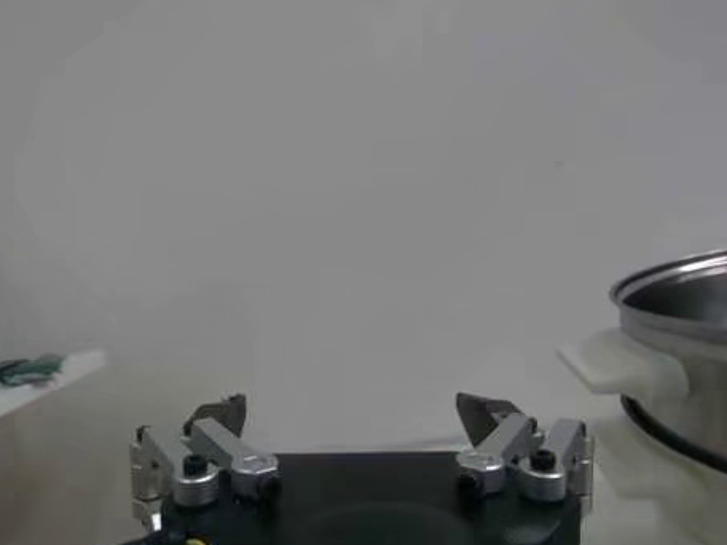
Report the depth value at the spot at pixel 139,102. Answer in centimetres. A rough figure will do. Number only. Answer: 66
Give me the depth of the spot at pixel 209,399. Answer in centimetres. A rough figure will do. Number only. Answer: 69
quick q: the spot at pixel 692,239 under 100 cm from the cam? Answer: yes
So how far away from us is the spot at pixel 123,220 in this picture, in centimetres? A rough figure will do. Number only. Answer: 67
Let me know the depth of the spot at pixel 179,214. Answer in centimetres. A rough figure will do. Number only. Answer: 67
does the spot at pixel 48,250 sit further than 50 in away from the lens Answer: no
